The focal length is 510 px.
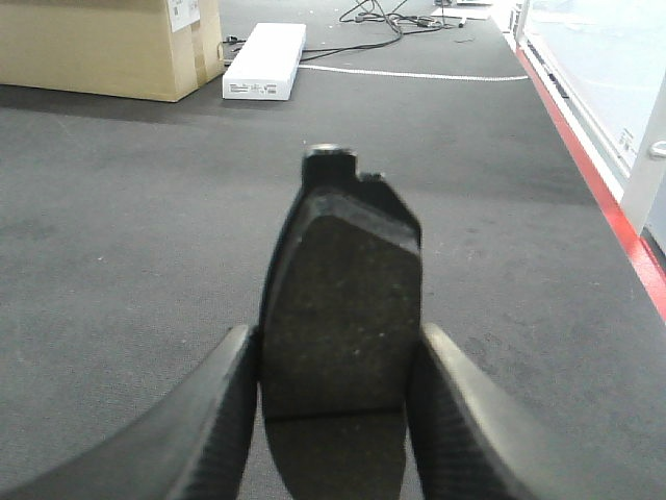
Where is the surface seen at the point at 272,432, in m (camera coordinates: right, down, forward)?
(-0.015, 0.050, 0.129)

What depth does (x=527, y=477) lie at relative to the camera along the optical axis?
0.06 meters

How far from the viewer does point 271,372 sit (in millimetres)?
122

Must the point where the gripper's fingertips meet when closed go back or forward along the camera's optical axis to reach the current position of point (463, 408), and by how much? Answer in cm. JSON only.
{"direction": "back", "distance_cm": 3.9}

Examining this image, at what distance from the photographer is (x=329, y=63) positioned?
4.433 ft

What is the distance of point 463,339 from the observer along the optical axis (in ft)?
1.61

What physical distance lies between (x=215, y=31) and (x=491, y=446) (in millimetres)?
1237

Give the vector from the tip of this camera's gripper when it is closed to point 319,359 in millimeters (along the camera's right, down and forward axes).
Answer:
(-3, 0, 1)

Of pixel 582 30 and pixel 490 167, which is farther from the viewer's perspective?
pixel 582 30

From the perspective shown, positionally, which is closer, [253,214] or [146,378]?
[146,378]

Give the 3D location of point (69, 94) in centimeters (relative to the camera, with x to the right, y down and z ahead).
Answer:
(-54.6, -28.9, 108.1)

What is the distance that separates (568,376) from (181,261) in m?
0.41

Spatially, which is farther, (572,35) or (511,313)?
(572,35)

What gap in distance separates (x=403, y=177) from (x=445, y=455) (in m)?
0.71

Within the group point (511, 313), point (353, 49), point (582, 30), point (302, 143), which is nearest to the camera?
point (511, 313)

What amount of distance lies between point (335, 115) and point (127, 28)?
0.42 m

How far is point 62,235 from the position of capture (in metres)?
0.63

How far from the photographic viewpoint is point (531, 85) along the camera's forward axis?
3.934ft

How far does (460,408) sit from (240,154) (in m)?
0.80

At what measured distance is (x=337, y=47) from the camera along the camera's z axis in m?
1.50

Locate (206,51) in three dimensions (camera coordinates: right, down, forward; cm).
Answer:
(-27.5, -39.9, 113.9)

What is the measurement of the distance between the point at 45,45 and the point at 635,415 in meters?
1.15

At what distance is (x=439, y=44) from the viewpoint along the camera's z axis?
155.8 cm

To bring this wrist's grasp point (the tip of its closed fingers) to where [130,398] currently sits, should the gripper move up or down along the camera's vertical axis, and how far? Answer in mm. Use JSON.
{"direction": "down", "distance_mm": 105}

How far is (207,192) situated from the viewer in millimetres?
731

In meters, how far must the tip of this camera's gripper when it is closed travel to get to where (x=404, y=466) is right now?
0.04

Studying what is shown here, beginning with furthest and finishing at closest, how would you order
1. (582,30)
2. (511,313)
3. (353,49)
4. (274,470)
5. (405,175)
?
1. (353,49)
2. (582,30)
3. (405,175)
4. (511,313)
5. (274,470)
